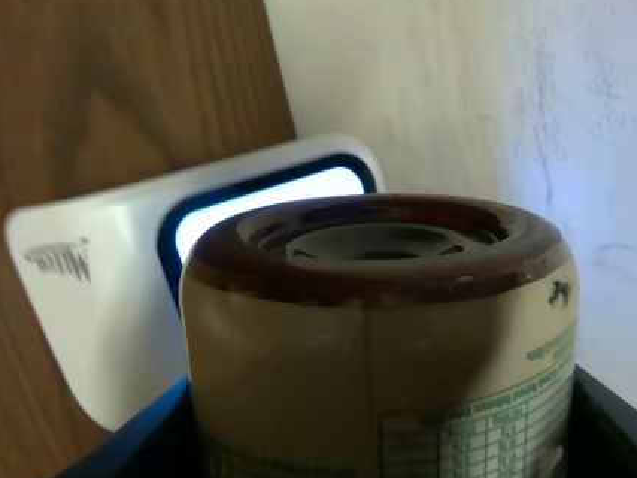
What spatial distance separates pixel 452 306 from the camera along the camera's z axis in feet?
0.194

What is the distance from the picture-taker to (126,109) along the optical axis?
217 mm

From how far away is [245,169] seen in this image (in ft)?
0.562

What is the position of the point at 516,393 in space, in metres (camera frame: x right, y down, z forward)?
(0.027, 0.021, 0.064)

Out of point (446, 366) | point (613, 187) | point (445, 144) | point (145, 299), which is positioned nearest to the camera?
point (446, 366)

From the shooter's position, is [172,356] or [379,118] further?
[379,118]

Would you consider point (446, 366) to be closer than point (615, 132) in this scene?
Yes

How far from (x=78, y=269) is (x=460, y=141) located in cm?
15.9

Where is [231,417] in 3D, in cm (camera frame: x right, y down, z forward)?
(-1.2, 2.5, 6.9)

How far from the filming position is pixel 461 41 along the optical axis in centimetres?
19.9

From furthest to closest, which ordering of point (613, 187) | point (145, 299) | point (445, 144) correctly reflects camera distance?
point (445, 144), point (613, 187), point (145, 299)

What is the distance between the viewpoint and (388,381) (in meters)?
0.060

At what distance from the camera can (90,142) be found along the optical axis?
20.7cm

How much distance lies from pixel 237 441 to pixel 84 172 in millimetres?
168

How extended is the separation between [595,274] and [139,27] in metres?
0.225

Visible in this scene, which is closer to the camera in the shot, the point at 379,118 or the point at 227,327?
the point at 227,327

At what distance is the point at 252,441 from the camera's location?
0.221 feet

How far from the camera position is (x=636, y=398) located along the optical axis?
199 mm

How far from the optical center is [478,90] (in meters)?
0.202

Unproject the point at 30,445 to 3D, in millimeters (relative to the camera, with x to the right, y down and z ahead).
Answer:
(-106, 77, 192)

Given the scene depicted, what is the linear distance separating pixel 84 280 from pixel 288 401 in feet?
0.380

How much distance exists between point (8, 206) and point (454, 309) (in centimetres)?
18.3
